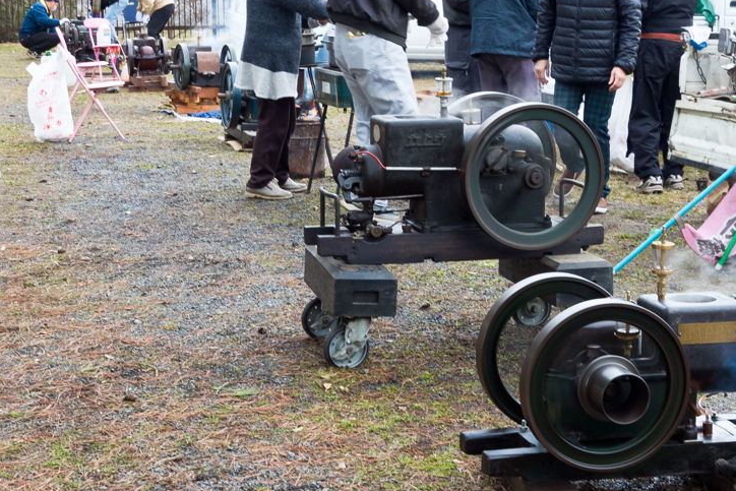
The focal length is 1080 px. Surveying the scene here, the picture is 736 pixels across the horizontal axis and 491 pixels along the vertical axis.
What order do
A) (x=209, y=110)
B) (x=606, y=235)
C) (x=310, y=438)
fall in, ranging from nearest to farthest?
1. (x=310, y=438)
2. (x=606, y=235)
3. (x=209, y=110)

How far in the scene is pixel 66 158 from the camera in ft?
32.6

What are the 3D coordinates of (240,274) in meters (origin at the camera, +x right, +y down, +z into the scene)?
(-0.69, 0.16, 5.89)

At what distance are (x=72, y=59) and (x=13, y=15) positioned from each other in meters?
15.6

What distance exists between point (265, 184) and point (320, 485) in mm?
4711

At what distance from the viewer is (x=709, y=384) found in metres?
3.19

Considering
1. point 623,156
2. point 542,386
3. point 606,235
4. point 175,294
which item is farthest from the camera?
point 623,156

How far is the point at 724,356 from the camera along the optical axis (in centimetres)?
317

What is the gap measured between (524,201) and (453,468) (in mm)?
1414

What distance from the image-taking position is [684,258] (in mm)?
6236

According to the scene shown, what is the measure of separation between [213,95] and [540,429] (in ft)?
34.7

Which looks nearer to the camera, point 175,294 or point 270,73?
point 175,294

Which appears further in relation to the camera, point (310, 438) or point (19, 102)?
point (19, 102)

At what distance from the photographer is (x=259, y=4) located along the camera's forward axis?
7.31 meters

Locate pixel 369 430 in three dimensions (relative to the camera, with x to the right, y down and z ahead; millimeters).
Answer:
(6, 646, 3797)

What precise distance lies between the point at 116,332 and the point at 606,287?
218cm

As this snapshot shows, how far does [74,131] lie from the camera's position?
36.1ft

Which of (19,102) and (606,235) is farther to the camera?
(19,102)

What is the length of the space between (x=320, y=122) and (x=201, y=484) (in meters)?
4.99

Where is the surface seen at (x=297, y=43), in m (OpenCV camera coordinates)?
(-0.49, -1.40, 7.43)

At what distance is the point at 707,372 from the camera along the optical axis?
3170 mm

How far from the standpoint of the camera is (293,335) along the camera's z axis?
4882 millimetres

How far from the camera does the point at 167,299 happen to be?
5460 mm
